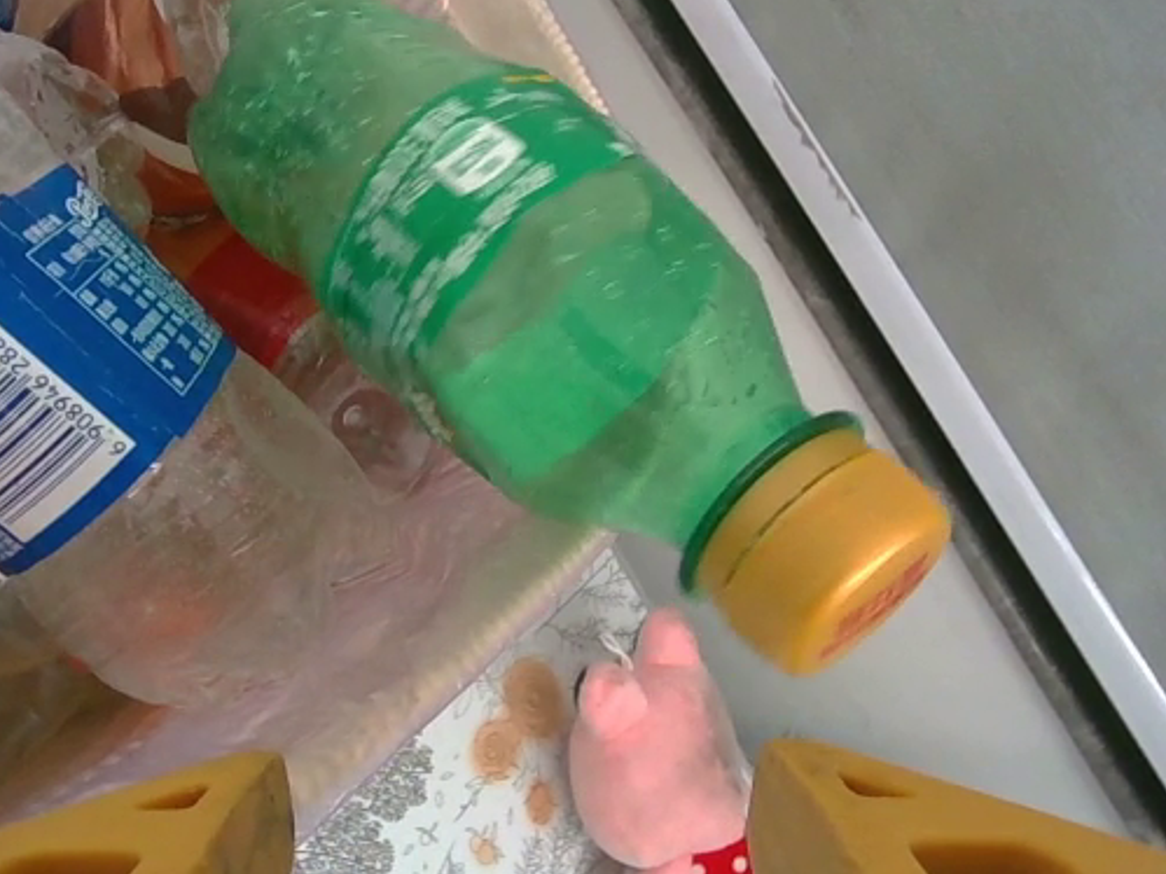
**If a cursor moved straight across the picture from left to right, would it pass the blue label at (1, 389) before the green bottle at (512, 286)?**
Yes.

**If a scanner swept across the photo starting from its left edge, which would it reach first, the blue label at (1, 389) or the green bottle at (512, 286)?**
The blue label.

